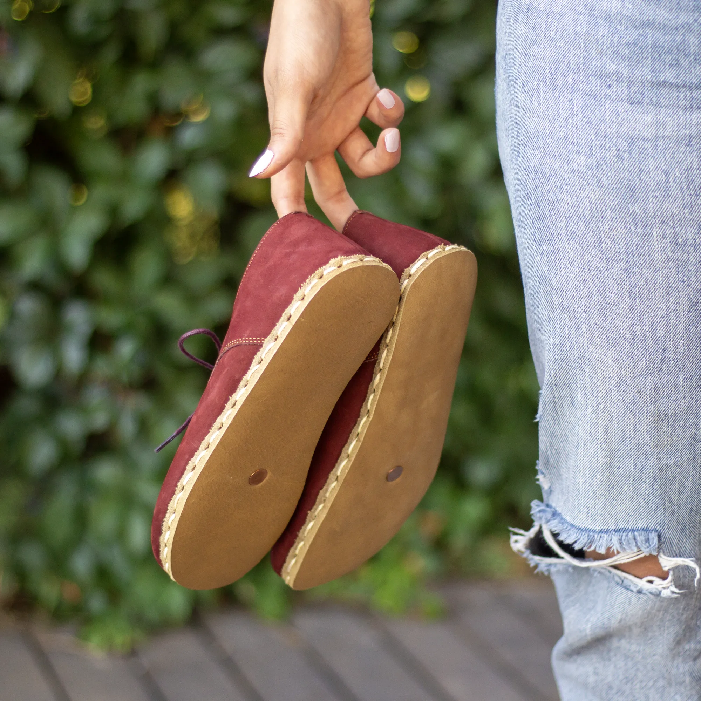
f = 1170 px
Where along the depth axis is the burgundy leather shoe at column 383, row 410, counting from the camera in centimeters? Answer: 74.7 cm
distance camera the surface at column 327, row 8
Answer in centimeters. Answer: 75.6 cm
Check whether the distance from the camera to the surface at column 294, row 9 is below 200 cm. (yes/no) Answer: yes
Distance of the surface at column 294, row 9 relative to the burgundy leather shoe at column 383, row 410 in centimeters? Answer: 26.1 cm
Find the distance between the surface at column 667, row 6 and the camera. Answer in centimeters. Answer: 66.1 cm
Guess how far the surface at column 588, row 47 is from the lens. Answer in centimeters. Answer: 68.0 cm
